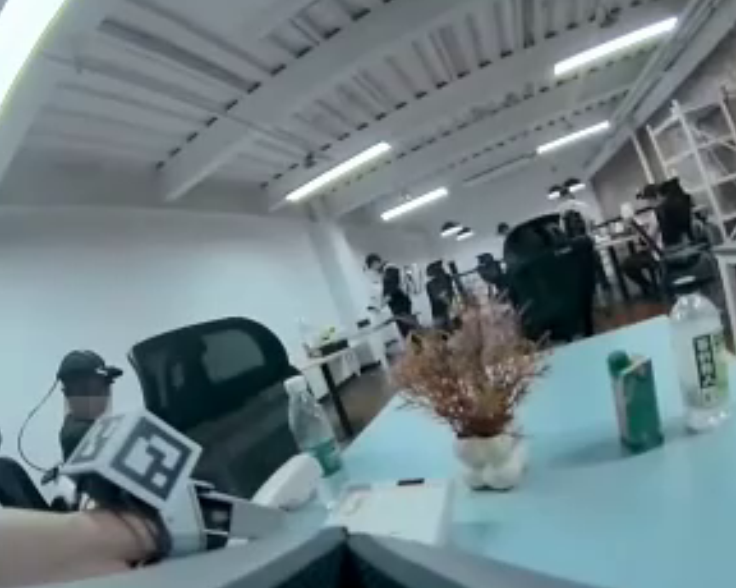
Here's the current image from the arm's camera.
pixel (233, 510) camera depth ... 1 foot
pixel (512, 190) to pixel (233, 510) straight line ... 17 feet
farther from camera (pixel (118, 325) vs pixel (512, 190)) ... Pixel (512, 190)
